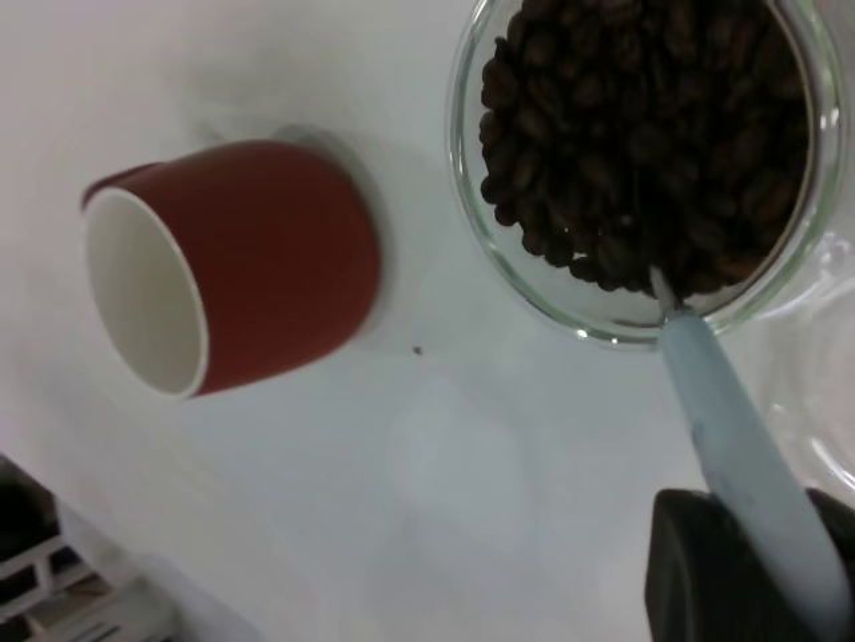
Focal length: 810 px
To fit around the red cup at column 233, row 257, the fingers should spread 11.3 centimetres.
Given the handle at column 746, row 471 and the red cup at column 233, row 257, the farther one from the lens is the red cup.
